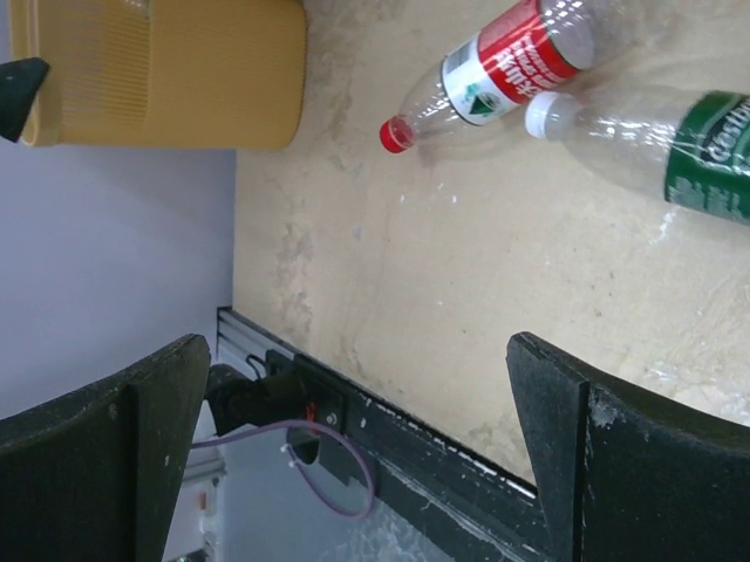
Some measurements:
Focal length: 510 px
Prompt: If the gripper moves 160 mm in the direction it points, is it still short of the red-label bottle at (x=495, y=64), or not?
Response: Yep

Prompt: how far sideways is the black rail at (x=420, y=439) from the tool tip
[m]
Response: Approximately 0.063 m right.

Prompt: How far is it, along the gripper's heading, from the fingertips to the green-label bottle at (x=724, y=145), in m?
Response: Approximately 0.131 m.

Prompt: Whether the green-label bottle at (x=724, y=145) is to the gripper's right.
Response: Yep

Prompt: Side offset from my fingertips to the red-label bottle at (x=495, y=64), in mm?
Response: Something like 96 mm right.

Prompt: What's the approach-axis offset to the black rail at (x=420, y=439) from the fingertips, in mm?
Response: Approximately 127 mm.

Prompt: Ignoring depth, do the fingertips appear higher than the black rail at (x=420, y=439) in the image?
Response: Yep.

